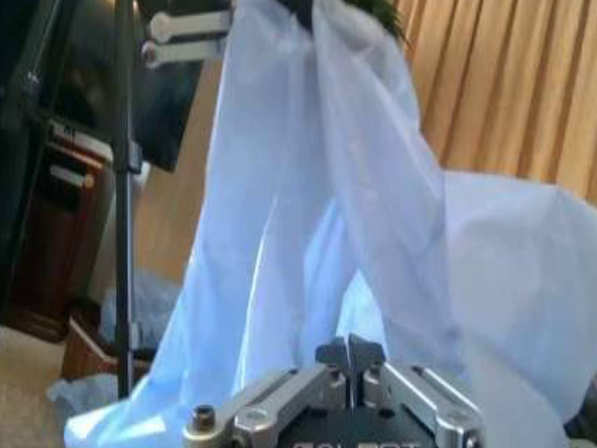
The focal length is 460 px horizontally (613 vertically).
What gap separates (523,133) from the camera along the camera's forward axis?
2320mm

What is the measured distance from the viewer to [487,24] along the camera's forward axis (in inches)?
97.73

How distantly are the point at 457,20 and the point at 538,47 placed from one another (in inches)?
18.36

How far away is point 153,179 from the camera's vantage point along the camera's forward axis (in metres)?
2.420

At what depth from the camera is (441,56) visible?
2.619m

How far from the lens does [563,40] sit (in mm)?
2247

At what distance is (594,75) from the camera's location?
2.148 meters

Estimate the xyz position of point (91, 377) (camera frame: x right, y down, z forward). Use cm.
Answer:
(-61.2, 34.1, 140.0)

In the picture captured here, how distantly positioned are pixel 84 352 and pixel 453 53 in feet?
7.112

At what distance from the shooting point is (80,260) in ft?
7.361

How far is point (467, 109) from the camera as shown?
2501mm

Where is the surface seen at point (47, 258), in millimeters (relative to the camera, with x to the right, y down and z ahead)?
(-1155, 119, 2174)

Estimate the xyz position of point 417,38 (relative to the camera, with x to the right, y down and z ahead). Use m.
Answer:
(0.717, -0.834, 2.721)

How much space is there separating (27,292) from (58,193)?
1.188 feet

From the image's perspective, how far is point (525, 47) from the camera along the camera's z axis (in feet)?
7.725
